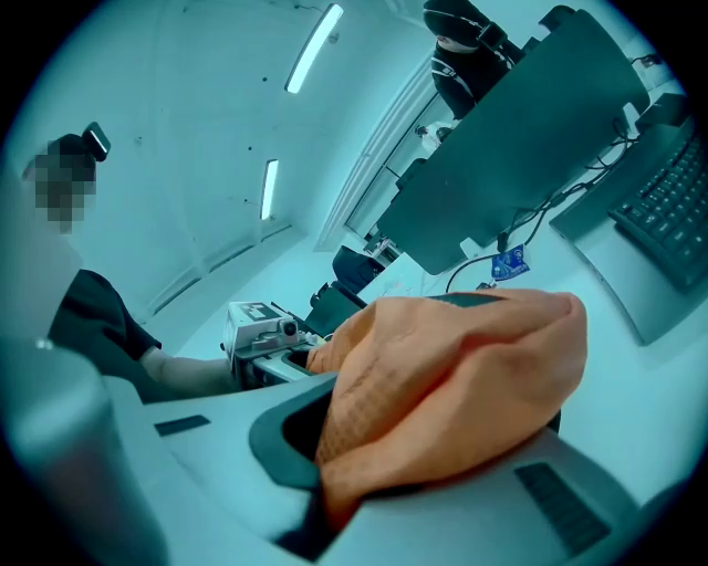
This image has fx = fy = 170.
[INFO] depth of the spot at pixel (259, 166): 2.15 meters
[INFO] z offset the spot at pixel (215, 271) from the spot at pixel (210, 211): 0.71 meters
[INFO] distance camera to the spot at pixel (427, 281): 0.53 meters
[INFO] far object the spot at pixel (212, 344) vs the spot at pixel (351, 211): The spot at pixel (351, 211)
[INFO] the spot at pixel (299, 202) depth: 3.41 meters
